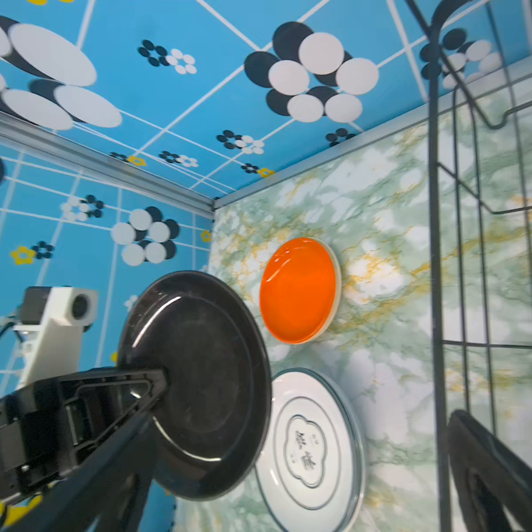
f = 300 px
What horizontal direction in the frame should the black plate @ (189, 329) be shifted so that it lines up with the gripper? Return JSON.
=> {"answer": "right"}
Look at the black plate @ (189, 329). Is the orange plate @ (299, 291) closer to the camera than that, or farther? Return JSON.
=> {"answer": "farther"}
With the orange plate @ (299, 291) as the goal, is the required motion of the black plate @ (189, 329) to the left or to the right in the image? Return JSON.
=> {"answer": "right"}
